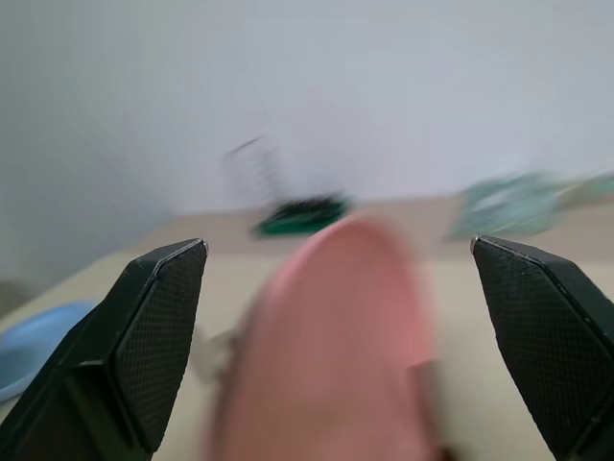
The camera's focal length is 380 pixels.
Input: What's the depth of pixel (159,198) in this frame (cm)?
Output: 89.9
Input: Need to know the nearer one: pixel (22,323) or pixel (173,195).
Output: pixel (22,323)
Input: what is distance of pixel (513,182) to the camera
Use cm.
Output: 51.5
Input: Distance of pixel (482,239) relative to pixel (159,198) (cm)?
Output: 89.3
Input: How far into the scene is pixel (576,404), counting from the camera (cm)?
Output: 6.3
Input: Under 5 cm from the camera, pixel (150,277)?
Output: No.
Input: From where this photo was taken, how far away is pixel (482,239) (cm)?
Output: 9.8
